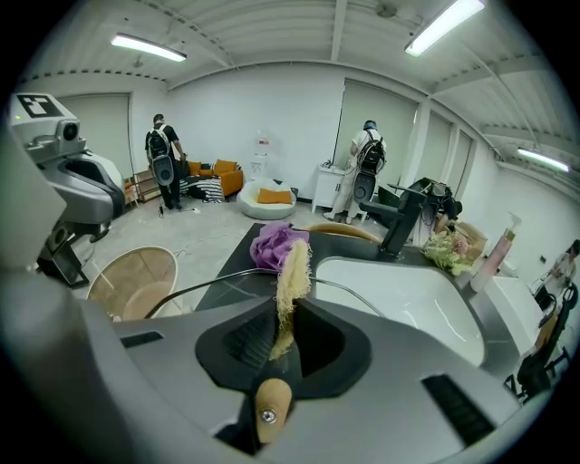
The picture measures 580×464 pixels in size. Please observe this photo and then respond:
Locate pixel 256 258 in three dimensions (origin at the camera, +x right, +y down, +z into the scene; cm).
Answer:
(-6.2, 5.3, 24.9)

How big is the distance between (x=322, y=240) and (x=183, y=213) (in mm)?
2462

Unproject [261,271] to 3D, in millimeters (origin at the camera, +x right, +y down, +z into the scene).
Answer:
(-52, 75, 240)

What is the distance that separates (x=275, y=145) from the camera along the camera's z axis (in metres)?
2.363

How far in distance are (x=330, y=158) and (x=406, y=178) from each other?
63.62 inches

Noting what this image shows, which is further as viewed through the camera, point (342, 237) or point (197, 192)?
point (197, 192)

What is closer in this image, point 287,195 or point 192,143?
point 287,195

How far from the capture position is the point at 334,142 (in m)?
2.161

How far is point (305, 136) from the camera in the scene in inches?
86.48

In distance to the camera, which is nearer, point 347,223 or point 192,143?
point 347,223

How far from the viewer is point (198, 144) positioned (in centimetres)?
255.2

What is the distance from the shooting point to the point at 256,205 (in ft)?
6.456

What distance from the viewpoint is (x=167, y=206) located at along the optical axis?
77.26 inches

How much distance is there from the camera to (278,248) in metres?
0.252

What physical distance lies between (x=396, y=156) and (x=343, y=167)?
3.806ft

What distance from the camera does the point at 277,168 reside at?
257.6cm

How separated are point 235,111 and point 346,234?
123.67 inches

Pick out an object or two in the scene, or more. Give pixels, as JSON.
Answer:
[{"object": "wooden handle", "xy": [271, 402]}]
